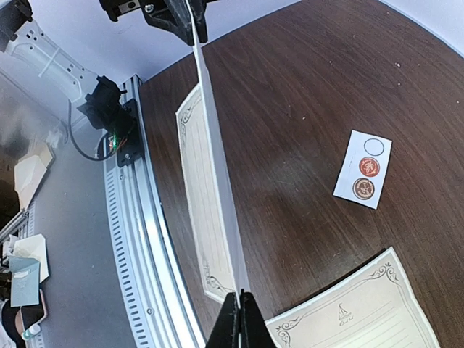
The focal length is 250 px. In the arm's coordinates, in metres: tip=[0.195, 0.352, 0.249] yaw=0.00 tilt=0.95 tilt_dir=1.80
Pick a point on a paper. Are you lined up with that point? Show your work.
Paper: at (361, 177)
Where the gripper would land if lowered straight down: (296, 295)
Offset right in the picture ≈ 0.112 m
Offset up in the picture ≈ 0.150 m
Picture right, in the arm's axes = (cos(yaw), sin(yaw)) = (cos(0.00), sin(0.00)) = (1.000, 0.000)
Picture up, in the arm's axes = (-sin(yaw), cos(yaw)) = (0.000, 1.000)
Move = offset right * picture right + offset up * picture up = 0.112 * (1.000, 0.000) + 0.150 * (0.000, 1.000) = (0.112, 0.150) m
Target = tip + move = (0.195, 0.352) + (0.112, 0.150) = (0.307, 0.502) m
Length of the move = sqrt(0.112^2 + 0.150^2) = 0.187 m
Lined up (within 0.02 m)? 0.187 >= 0.02, so no
